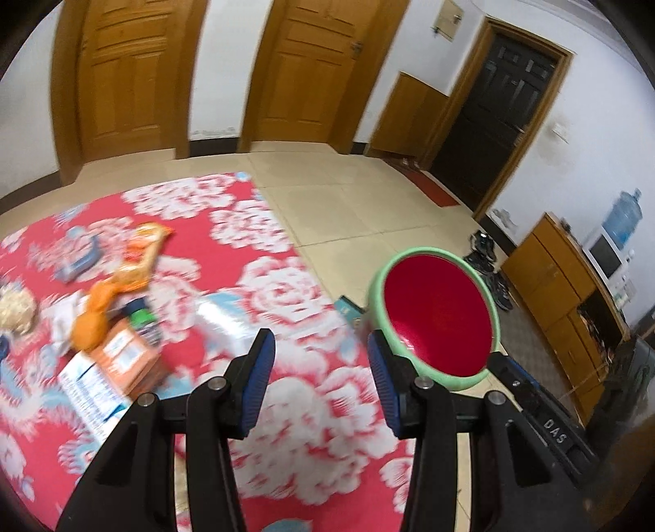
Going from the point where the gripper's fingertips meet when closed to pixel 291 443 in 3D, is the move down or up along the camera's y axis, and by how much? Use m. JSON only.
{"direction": "down", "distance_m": 0.105}

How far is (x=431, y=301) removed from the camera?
1.603ft

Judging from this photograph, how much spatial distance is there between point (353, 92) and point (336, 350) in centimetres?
211.7

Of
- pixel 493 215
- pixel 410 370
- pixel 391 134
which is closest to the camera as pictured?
pixel 410 370

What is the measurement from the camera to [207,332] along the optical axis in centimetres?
19.5

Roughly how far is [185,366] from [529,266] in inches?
71.63

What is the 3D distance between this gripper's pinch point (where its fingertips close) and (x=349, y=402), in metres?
0.114

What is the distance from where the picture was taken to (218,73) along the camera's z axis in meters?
1.050

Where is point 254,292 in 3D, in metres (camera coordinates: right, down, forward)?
(-0.073, 0.022, 0.255)

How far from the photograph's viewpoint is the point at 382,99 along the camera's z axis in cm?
172.0

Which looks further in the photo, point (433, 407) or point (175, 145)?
point (175, 145)

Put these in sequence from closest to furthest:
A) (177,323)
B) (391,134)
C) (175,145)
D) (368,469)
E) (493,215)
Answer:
(368,469), (177,323), (175,145), (493,215), (391,134)

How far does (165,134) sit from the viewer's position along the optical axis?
1313 millimetres

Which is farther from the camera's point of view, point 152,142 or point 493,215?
point 493,215

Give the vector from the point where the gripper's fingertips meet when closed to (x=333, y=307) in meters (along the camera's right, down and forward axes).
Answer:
(0.009, 0.005, 0.138)

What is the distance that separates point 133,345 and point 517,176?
8.039 feet

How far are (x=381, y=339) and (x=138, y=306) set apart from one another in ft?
0.690

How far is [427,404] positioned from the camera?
65 mm

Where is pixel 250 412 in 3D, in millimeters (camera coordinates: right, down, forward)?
(-25, 49, 75)

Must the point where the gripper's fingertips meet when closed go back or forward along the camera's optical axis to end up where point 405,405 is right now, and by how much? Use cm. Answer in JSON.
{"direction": "back", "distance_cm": 6.0}

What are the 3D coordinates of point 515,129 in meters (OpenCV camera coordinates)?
(1.743, -1.294, 1.527)

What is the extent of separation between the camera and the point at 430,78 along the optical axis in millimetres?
1653

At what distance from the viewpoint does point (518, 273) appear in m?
1.342

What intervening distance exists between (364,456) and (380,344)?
0.145 m

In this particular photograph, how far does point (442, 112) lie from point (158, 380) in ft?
9.266

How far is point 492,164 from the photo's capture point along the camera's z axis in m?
1.839

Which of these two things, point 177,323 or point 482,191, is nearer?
point 177,323
